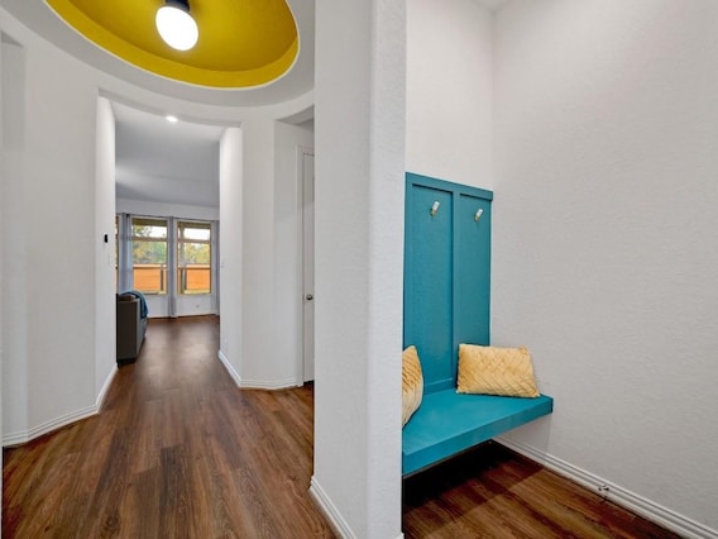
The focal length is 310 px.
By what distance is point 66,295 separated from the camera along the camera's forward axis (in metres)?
2.35

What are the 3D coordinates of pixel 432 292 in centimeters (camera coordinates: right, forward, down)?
(46, 194, 14)

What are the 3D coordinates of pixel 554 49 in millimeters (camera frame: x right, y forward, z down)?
(1187, 1895, -1332)

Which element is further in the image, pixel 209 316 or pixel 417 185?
pixel 209 316

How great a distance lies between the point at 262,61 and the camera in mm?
2687

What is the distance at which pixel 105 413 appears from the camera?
100.0 inches

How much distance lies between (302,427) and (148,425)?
1.15 m

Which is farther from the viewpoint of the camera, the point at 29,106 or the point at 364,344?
the point at 29,106

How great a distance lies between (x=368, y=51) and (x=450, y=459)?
2253 mm

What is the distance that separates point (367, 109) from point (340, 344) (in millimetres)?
963

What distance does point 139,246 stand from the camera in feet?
24.5

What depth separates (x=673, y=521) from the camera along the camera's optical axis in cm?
143

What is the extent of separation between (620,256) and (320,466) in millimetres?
1874

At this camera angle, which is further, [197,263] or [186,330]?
[197,263]

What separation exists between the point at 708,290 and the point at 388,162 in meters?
1.50

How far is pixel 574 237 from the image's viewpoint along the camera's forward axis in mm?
1794

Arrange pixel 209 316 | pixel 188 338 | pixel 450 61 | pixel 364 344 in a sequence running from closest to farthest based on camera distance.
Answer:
pixel 364 344 < pixel 450 61 < pixel 188 338 < pixel 209 316

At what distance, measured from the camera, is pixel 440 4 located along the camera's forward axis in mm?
2011

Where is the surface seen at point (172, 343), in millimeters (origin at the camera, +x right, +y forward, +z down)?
(-2976, 5037, 1182)

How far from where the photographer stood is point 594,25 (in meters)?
1.72

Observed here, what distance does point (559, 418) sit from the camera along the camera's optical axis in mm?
1851

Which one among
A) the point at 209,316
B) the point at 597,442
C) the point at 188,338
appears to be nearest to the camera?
the point at 597,442

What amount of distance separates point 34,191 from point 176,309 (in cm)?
624
